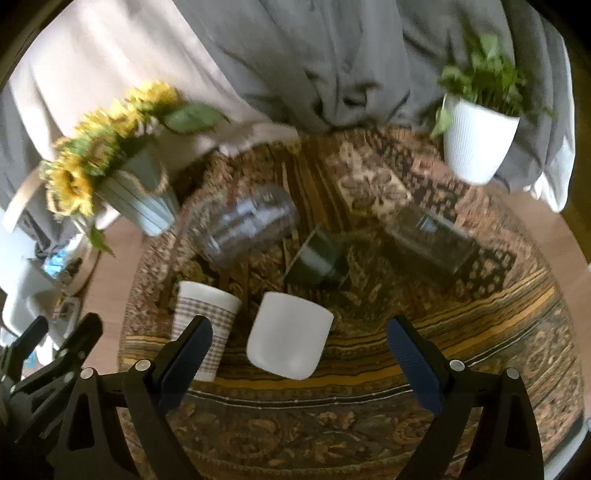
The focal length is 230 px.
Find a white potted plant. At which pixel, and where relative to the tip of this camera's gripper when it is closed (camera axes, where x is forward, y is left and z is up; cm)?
[477,144], offset (10.4, -27.0, 19.7)

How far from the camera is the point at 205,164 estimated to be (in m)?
0.44

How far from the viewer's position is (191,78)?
0.28m

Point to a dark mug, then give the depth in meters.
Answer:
[318, 259], 0.209 meters

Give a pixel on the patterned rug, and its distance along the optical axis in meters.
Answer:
(462, 332), 0.178 meters

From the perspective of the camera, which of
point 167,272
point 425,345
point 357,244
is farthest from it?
point 167,272

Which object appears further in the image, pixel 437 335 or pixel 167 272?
pixel 167 272

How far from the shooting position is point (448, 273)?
17.9cm

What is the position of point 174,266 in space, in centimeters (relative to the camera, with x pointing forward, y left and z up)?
(31.4, 18.9, -2.4)

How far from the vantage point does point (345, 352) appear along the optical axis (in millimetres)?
201

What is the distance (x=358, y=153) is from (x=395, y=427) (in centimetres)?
42.4

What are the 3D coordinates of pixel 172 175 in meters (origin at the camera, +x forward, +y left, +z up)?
(0.402, 0.258, 0.155)

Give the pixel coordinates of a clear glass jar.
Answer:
(244, 225)

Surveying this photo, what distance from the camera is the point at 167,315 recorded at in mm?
263

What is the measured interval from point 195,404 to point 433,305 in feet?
0.92

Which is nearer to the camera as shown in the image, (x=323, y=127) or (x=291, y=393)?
(x=291, y=393)

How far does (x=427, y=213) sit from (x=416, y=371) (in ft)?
0.62

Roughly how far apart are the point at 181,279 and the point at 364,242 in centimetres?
25.6

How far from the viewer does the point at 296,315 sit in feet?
0.57

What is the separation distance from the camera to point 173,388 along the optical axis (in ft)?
0.21

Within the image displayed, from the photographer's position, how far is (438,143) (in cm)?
34.2

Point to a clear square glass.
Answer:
[430, 236]
